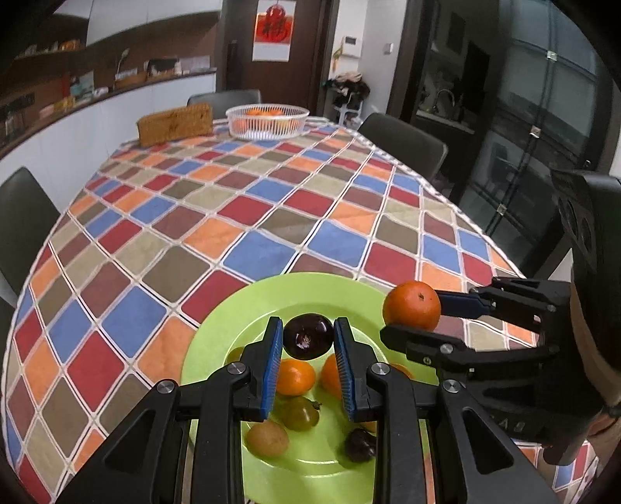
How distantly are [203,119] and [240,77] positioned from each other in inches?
60.17

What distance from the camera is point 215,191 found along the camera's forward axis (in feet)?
1.241

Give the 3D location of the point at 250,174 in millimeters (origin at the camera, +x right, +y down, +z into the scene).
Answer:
(-111, -174, 434)

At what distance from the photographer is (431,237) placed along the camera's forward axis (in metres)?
0.355

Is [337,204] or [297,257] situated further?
[337,204]

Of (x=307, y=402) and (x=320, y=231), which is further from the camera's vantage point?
(x=320, y=231)

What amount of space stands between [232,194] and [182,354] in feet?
0.911

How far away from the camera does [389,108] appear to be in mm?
1458

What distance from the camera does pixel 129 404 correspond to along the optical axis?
0.449ft

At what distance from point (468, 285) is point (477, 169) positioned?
1.201 metres

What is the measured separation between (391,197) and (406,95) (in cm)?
160.8

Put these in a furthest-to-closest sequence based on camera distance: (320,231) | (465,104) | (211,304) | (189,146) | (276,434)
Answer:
(465,104) > (189,146) > (320,231) > (211,304) > (276,434)

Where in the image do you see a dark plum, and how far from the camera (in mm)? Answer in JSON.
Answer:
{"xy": [309, 336], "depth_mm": 117}

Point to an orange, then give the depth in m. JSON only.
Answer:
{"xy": [412, 306], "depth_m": 0.130}

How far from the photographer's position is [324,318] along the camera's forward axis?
124 millimetres

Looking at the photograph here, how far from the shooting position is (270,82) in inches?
65.77

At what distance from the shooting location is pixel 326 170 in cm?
47.9

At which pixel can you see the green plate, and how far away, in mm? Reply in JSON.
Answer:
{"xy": [217, 341], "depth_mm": 181}

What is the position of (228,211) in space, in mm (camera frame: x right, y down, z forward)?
(-119, -79, 339)

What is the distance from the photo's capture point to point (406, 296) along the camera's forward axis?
0.134m
